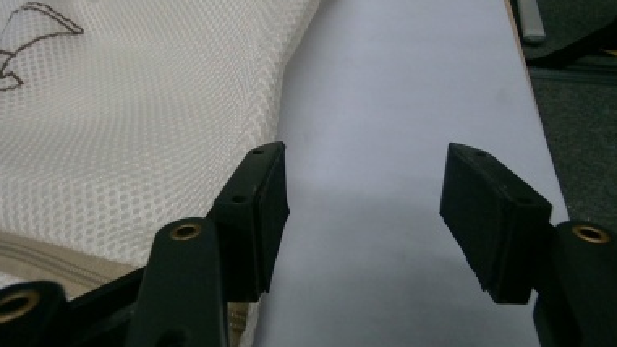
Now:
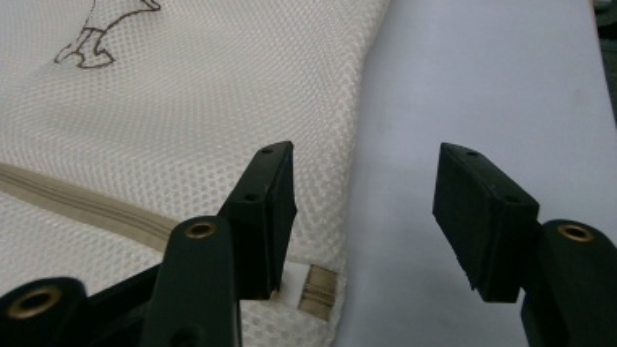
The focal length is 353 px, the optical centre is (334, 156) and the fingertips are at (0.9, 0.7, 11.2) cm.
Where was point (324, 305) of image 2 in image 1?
[236, 332]
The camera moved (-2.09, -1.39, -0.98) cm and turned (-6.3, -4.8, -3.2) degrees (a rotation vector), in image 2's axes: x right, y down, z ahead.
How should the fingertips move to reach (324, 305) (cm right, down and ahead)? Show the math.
Match in image 1: (236, 332)
Lens distortion: small
Corrected for the turn = (236, 332) rotated by (6.3, 4.8, 3.2) degrees = (263, 279)
Disparity in x = 263 - 324 = -61 px
Pixels from centre = 263 - 334 = -71 px
Depth = (focal length × move right - pixels from centre × move ahead) / disparity = (353 × (-2.09) - (-71) × (-0.98)) / (-61) = (-737.77 - 69.58) / (-61) = -807.35 / (-61) = 13.2 cm
Right of the camera = (x - centre x) × depth / focal length = (324 - 334) × 13.2 / 353 = -0.4 cm
Down from the camera = (y - centre y) × depth / focal length = (305 - 156) × 13.2 / 353 = 5.6 cm
Offset = (right, down, depth) - fingertips = (-0.4, 5.6, 13.2) - (0.9, 0.7, 11.2) = (-1.3, 4.9, 2.0) cm
Between the fingers? no
